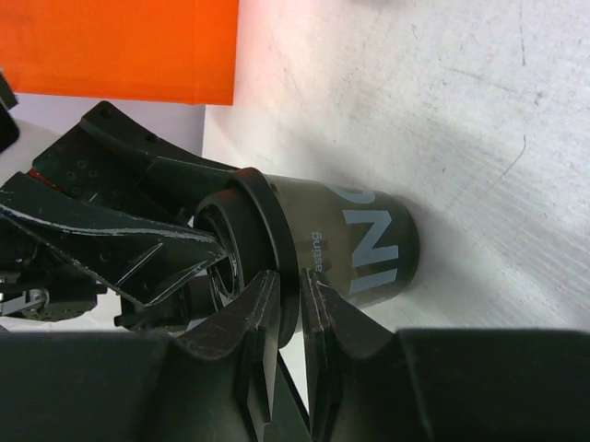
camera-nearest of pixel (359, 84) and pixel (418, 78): pixel (418, 78)
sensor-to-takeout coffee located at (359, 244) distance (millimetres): 178
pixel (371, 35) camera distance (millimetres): 231
